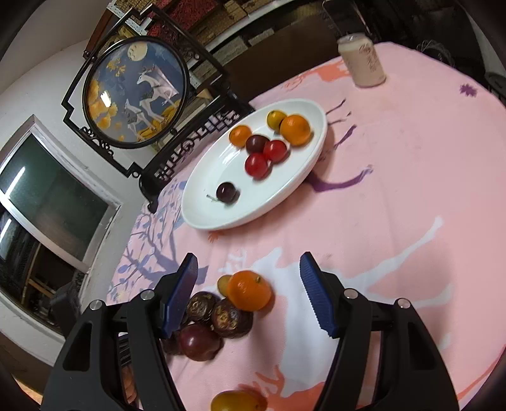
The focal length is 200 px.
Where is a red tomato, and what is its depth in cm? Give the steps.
Location: (255, 166)
Opposite edges: (246, 158), (266, 172)
Size in the image = √((266 - 246)² + (172 - 158)²) = 24 px
True size ≈ 3.1 cm
Distance from the camera = focal length × true size / size in the image = 200 × 3.1 / 24 = 25.8 cm
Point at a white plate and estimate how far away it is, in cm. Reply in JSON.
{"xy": [222, 164], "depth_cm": 35.8}
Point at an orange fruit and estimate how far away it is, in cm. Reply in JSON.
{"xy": [248, 291], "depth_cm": 14.2}
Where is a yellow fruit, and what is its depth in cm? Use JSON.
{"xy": [276, 116], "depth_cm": 27.4}
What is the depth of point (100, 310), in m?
0.056
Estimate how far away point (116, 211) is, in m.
1.223
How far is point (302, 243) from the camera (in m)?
0.172
